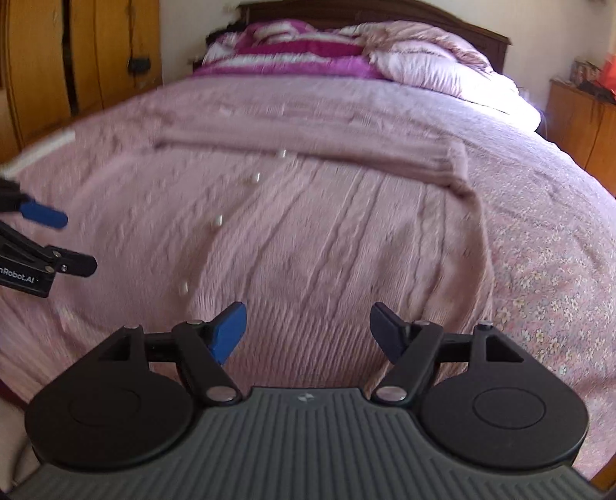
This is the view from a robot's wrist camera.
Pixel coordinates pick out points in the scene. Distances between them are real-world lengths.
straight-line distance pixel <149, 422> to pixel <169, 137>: 41.5 centimetres.
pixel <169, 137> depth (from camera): 37.0 centimetres.
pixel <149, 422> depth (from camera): 4.2 centimetres.
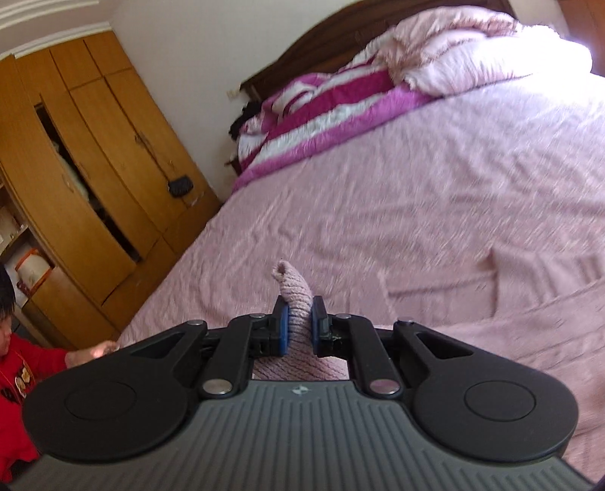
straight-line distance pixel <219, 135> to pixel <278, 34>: 106.2 centimetres.
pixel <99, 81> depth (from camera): 172.6 centimetres.
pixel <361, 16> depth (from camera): 143.2 centimetres.
